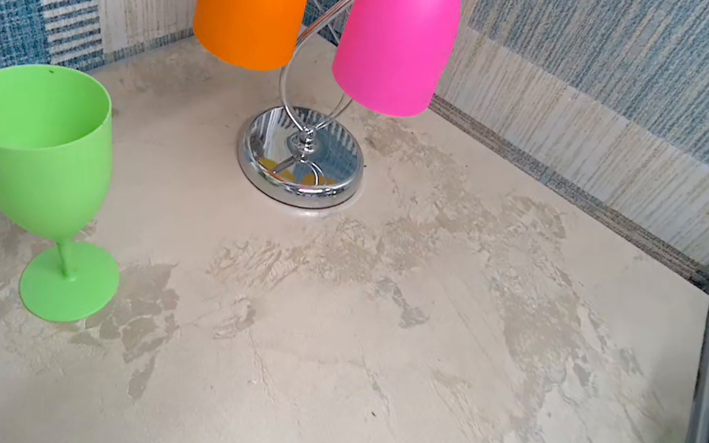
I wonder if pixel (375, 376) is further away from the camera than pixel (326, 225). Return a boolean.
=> False
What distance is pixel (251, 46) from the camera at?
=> 14.1 inches.
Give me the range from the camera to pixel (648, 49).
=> 24.0 inches.
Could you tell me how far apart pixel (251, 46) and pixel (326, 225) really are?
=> 8.4 inches.
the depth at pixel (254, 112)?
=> 24.2 inches.
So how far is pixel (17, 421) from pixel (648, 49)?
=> 28.2 inches.
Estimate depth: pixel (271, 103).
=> 25.1 inches.
